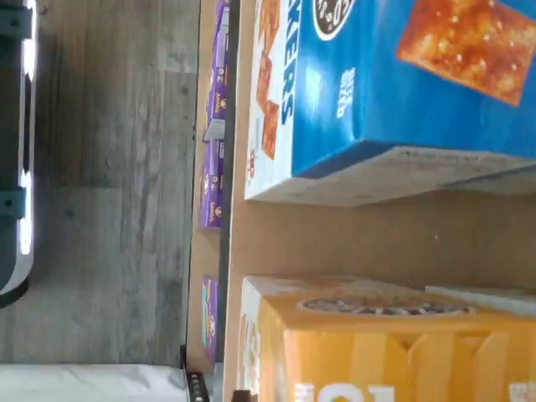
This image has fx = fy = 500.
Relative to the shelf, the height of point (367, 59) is 20.7 centimetres.
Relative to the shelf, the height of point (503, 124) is 21.5 centimetres.
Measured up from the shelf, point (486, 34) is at 21.6 centimetres.
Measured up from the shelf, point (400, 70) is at 21.2 centimetres.
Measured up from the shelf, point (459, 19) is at 21.6 centimetres.
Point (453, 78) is 21.5 centimetres above the shelf.
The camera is 32.7 centimetres above the shelf.
